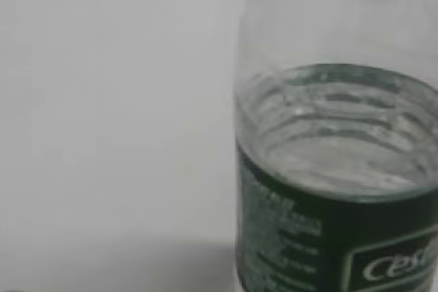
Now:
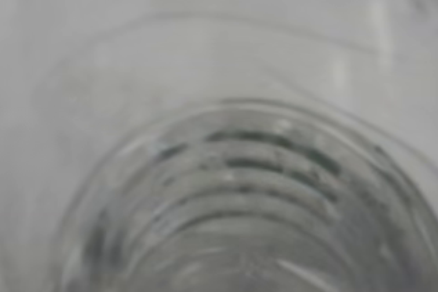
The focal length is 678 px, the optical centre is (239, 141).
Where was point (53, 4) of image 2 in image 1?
[166, 66]
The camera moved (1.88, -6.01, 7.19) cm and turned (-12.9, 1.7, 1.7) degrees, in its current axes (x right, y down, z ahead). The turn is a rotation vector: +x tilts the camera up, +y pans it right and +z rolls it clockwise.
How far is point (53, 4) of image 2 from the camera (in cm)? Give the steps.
Same point in image 1: (166, 66)
Lens distortion: small
Without the rotation = (166, 66) rotated by (12.9, -1.7, -1.7) degrees = (136, -93)
Disparity in y = -93 - 4 = -97 px
Pixels from centre = -93 - 141 = -234 px
Depth = (focal length × move down - pixels from centre × move ahead) / disparity = (678 × (-6.01) - (-234) × 7.19) / (-97) = (-4074.78 - (-1682.46)) / (-97) = -2392.32 / (-97) = 24.7 cm
